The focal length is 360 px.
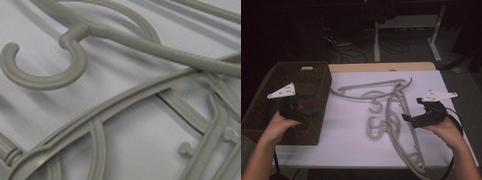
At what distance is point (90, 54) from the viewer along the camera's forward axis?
0.314 meters

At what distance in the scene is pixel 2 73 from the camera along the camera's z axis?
0.286 m

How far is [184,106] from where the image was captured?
0.281m

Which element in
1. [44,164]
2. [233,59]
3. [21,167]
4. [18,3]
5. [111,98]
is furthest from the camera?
[18,3]

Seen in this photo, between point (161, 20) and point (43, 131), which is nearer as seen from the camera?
point (43, 131)

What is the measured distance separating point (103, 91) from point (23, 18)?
0.387 feet

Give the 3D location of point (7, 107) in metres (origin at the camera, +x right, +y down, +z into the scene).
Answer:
(-0.088, 0.014, 0.264)

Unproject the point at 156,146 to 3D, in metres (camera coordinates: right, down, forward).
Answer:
(0.025, 0.040, 0.260)

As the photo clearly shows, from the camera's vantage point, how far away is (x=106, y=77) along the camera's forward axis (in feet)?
0.976

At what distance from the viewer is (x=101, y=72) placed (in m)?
0.301

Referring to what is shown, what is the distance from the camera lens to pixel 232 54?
0.334 m

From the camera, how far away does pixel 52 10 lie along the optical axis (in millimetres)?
343

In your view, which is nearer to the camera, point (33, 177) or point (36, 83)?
point (33, 177)

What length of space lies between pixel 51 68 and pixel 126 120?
0.079 metres

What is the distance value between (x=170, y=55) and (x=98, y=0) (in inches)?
4.35

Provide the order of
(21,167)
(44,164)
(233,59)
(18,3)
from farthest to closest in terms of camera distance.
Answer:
(18,3) > (233,59) > (44,164) > (21,167)

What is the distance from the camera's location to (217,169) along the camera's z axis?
10.00 inches

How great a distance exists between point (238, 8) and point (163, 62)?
117mm

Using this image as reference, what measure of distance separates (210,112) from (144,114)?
5.1 centimetres

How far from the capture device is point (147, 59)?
1.042 ft

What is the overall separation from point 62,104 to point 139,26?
0.115m

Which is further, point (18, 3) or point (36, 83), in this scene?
point (18, 3)

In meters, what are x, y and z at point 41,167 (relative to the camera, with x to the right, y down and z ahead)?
(-0.054, 0.053, 0.235)
